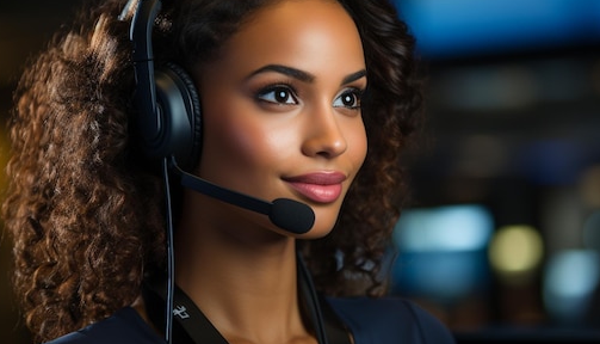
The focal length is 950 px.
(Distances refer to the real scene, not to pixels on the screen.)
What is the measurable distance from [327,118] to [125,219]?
13.0 inches

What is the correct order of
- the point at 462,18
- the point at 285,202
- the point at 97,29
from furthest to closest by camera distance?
the point at 462,18, the point at 97,29, the point at 285,202

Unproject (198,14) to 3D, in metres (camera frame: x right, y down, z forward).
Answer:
(-0.13, -0.21, 1.26)

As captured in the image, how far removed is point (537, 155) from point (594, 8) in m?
0.60

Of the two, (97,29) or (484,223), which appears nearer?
(97,29)

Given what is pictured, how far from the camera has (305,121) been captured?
3.94 feet

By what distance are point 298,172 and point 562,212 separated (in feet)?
8.44

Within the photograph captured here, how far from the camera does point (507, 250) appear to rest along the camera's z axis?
3.60 meters

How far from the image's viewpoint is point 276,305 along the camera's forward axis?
4.34 ft

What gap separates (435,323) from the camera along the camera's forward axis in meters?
1.49

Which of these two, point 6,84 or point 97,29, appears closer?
point 97,29

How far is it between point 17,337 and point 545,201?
2072mm

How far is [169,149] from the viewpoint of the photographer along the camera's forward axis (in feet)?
3.85

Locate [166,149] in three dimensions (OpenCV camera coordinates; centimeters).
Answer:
(-16, -3, 117)

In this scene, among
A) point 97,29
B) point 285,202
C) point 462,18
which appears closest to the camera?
point 285,202

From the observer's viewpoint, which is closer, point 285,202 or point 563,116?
point 285,202

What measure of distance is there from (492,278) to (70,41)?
253cm

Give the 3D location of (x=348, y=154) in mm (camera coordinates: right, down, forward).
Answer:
(64, -23, 1242)

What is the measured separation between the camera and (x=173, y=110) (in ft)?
3.82

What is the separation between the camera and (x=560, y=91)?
3.53 m

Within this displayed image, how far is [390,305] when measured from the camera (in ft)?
4.86

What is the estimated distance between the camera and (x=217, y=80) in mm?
1224

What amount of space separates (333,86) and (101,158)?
0.33m
